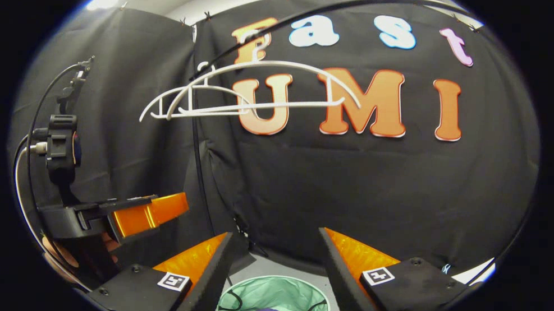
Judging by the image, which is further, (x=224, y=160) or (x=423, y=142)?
(x=224, y=160)

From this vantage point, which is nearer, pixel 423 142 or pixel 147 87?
pixel 423 142

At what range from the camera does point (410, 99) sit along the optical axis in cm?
56.0

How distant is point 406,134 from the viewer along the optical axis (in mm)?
605

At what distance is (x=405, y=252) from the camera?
0.680 metres

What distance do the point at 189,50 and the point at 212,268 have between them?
4.217ft

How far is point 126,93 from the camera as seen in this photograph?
65.6 cm

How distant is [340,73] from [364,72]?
10.4 centimetres

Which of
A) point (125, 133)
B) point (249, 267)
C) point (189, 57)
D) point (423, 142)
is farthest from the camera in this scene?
point (249, 267)

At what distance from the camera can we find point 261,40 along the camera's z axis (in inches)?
29.07

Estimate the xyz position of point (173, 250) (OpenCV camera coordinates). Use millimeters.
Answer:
(-642, 675, 840)

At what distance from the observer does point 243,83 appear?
853mm

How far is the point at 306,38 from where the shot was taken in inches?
25.99

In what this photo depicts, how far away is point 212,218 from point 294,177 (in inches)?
24.84

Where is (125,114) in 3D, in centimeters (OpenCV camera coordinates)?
(-80.3, -25.7, 67.9)

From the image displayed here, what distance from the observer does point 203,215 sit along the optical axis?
101.5cm

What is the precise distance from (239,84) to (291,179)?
617 millimetres

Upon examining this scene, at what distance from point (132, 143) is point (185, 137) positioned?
1.071ft

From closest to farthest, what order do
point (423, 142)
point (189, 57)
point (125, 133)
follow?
point (423, 142) → point (125, 133) → point (189, 57)

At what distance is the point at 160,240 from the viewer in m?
0.785

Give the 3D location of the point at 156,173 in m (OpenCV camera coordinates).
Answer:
(-0.669, 0.116, 0.837)

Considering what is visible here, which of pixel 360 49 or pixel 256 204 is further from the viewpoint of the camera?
pixel 256 204

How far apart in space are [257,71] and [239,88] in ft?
0.466
